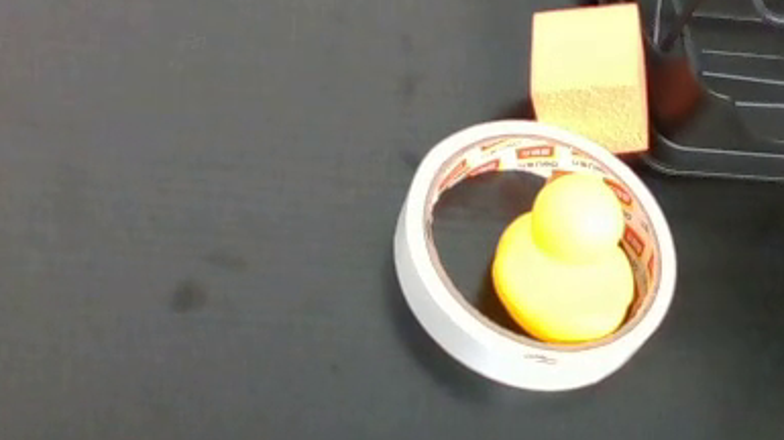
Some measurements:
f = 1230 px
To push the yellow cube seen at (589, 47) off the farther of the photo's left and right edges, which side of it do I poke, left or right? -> right
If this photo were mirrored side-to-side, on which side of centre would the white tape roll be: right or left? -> left
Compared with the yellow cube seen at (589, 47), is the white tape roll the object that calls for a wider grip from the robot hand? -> yes
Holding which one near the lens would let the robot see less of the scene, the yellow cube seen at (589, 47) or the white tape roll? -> the white tape roll
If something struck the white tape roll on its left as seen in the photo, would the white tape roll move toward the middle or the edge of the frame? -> the edge
